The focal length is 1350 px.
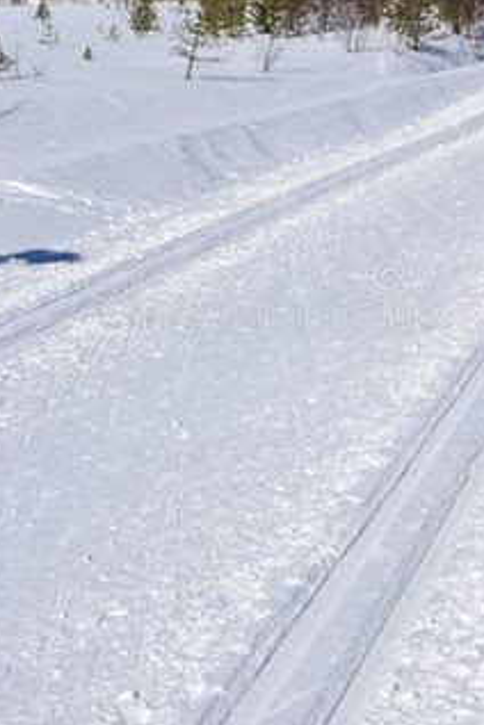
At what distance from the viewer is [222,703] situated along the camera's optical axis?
354cm

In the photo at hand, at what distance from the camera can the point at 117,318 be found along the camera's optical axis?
7.69m

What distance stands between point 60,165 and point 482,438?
867 cm

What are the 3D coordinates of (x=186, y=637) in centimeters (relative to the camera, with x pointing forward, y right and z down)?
(390, -16, 78)

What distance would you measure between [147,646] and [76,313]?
4.19m

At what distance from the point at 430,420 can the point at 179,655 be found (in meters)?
2.24

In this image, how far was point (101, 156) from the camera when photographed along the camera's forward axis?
1394 cm

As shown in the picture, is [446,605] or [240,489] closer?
[446,605]

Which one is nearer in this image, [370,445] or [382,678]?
[382,678]

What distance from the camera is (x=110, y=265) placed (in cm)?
925

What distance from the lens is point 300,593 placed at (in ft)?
13.6

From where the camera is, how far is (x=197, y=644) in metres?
3.86

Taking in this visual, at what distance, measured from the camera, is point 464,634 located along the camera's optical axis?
385cm

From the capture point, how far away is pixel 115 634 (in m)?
3.94

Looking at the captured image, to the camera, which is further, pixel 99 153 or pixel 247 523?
pixel 99 153

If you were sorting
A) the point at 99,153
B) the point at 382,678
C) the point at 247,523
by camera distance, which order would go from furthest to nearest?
1. the point at 99,153
2. the point at 247,523
3. the point at 382,678

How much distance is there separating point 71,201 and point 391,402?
6567 mm

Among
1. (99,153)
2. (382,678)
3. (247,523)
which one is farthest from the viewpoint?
(99,153)

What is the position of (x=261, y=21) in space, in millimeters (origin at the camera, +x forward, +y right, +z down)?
(31245, 450, -7987)

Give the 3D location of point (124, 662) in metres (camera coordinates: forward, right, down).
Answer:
(3.77, -0.32, 0.82)

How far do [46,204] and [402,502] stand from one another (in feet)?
24.8

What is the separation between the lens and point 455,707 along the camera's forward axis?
11.4 feet

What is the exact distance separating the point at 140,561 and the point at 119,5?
58.2 metres
